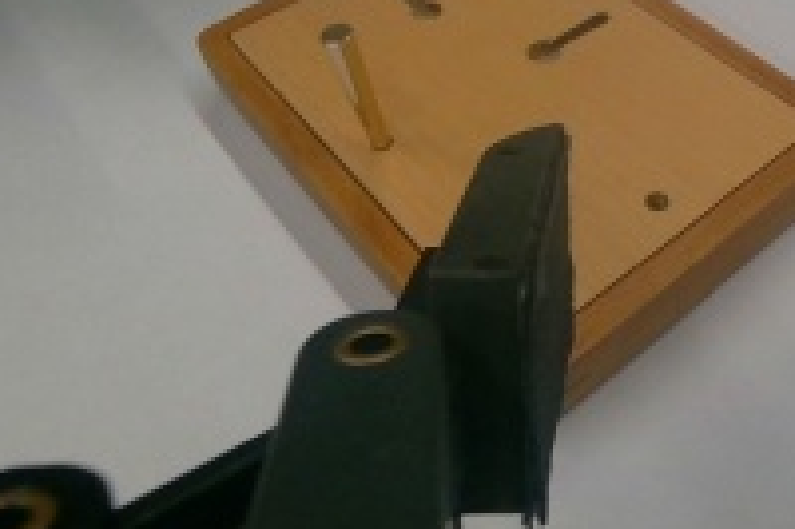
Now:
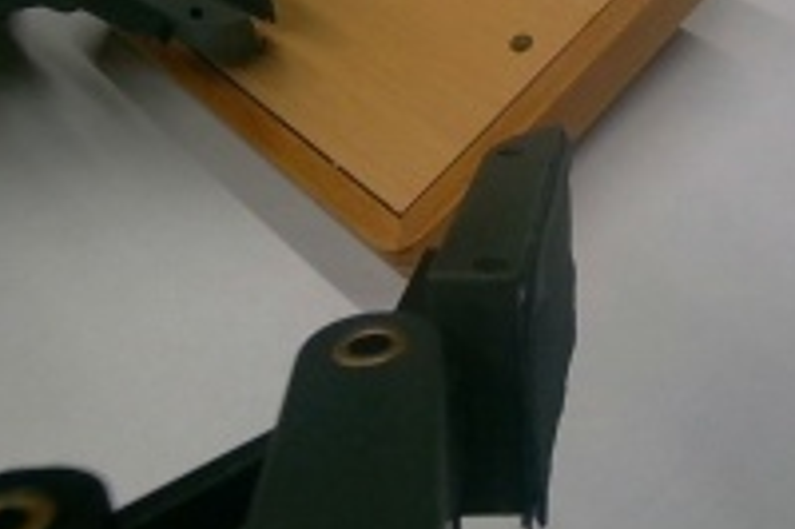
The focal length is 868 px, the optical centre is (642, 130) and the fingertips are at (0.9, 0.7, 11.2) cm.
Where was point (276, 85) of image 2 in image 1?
[388, 181]
